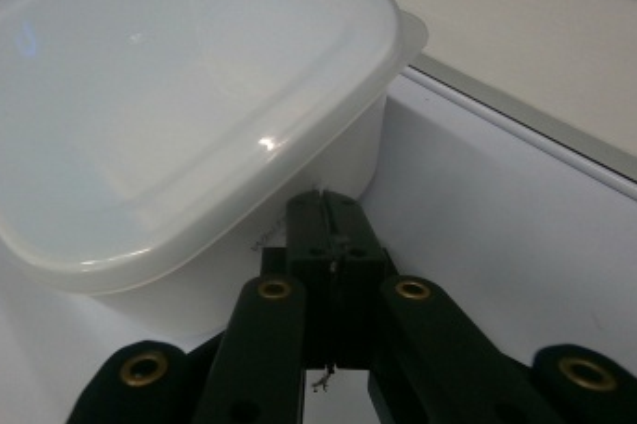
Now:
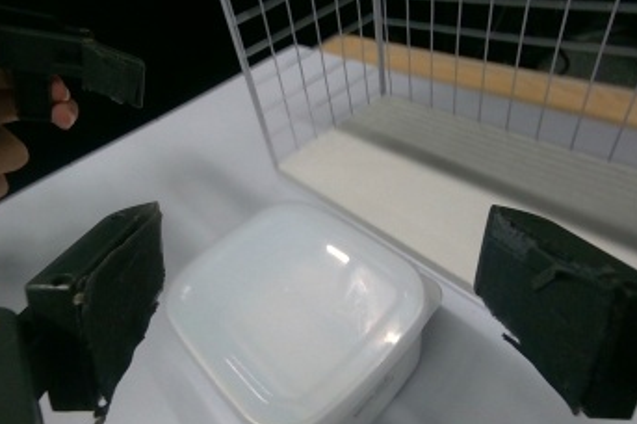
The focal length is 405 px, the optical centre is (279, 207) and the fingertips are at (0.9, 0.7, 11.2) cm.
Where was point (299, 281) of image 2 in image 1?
[157, 20]
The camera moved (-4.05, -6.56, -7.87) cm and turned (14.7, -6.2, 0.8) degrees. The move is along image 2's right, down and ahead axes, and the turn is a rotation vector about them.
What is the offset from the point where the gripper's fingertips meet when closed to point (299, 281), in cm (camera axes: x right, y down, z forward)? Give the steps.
Match in image 1: (157, 20)
Lens distortion: small
Corrected for the turn = (157, 20) rotated by (-14.7, 6.2, -0.8) degrees = (209, 139)
Shift in y = 139 - 281 = -142 px
Pixels from centre = 139 - 207 = -68 px
Depth = (focal length * move down - pixels from centre * move ahead) / shift = (405 * (-6.56) - (-68) * (-7.87)) / (-142) = (-2656.8 - 535.16) / (-142) = -3191.96 / (-142) = 22.5 cm
Right of the camera = (x - centre x) * depth / focal length = (299 - 279) * 22.5 / 405 = 1.1 cm
Down from the camera = (y - centre y) * depth / focal length = (281 - 207) * 22.5 / 405 = 4.1 cm
Offset = (right, down, depth) - fingertips = (1.1, 4.1, 22.5) - (0.9, 0.7, 11.2) = (0.2, 3.4, 11.3) cm
Between the fingers? no
